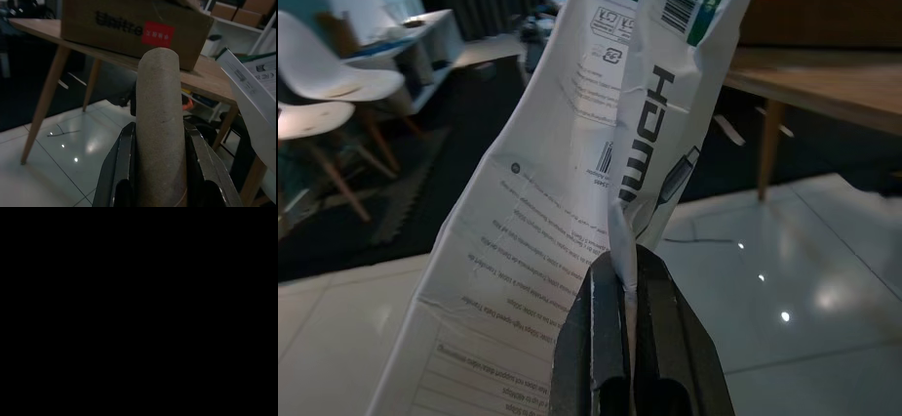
- Is the distance from the camera to the cardboard tube at column 160, row 125 smaller than the distance from the camera to the spot at pixel column 208, row 18? Yes or no?
- yes
- Find the depth of the spot at pixel column 126, row 12. Measure in millimeters. Roughly is fine.
- about 528 millimeters
- please estimate depth for the spot at pixel column 128, row 30
Measure in millimeters. Roughly is fine.
- about 561 millimeters
- Let me know the depth of the spot at pixel column 54, row 186. Measure in millimeters. Roughly is fine.
- about 797 millimeters
- please estimate depth for the spot at pixel column 209, row 78
Measure in millimeters. Roughly is fine.
- about 655 millimeters
